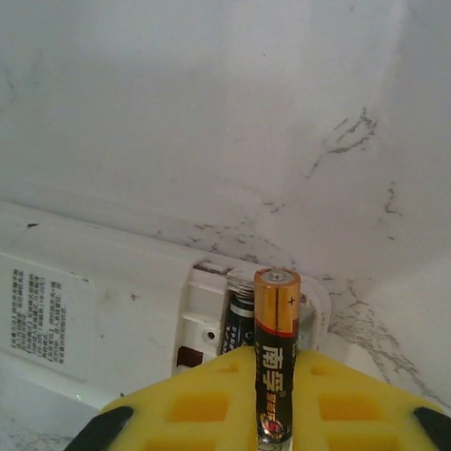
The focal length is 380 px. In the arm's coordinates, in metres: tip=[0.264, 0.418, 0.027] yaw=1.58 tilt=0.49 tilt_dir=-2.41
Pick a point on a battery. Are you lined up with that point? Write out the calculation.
Battery: pixel (276, 284)
Where the gripper would land: (275, 370)
Error right in the image ≈ 0.004 m
Error up in the image ≈ 0.024 m
Image right, in the arm's axes = (cos(yaw), sin(yaw)) = (cos(1.58), sin(1.58)) = (-0.009, 1.000)
Image up, in the arm's axes = (-sin(yaw), cos(yaw)) = (-1.000, -0.009)
Move = error right · image right + error up · image up = 0.004 · (-0.009, 1.000) + 0.024 · (-1.000, -0.009) = (-0.024, 0.004) m
Goal = tip + move = (0.264, 0.418) + (-0.024, 0.004) = (0.240, 0.422) m
Distance to move = √((-0.024)² + 0.004²) = 0.024 m
Lined up (within 0.02 m)? 0.024 ≥ 0.02, so no
